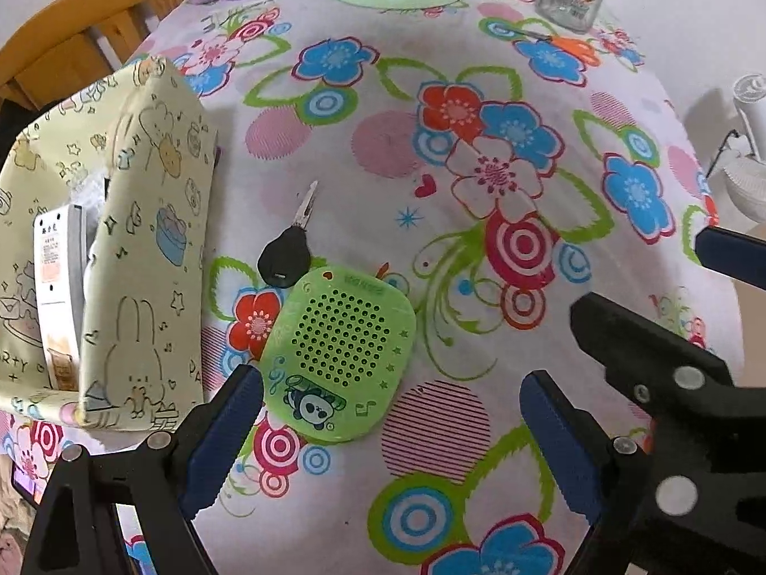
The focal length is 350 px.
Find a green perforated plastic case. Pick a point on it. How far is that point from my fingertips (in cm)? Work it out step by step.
Where the fingertips would meet: pixel (388, 363), depth ≈ 13.1 cm
Green perforated plastic case: pixel (336, 352), depth ≈ 17.7 cm
Forward = object depth − fingertip depth = 17.7 − 13.1 = 4.6 cm
Right of the fingertips ≈ -2.7 cm
Down from the fingertips ≈ 0.6 cm
Straight-line distance = √(forward² + right² + down²) = √(4.6² + (-2.7)² + 0.6²) = 5.4 cm
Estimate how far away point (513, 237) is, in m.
0.21
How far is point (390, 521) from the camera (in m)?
0.15
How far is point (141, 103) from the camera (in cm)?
12.4
